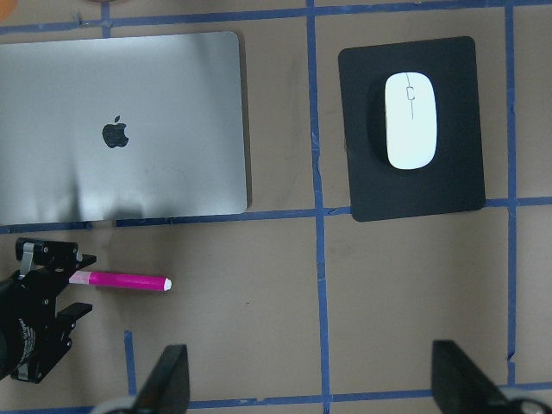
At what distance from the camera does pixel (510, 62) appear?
Approximately 48.2 cm.
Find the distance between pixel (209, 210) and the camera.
Approximately 48.9 cm.
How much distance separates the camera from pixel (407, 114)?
Approximately 46.2 cm.
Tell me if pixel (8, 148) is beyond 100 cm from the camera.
Nope.
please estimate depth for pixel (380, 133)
Approximately 48.8 cm.
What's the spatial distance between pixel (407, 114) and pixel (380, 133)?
Approximately 3.9 cm.
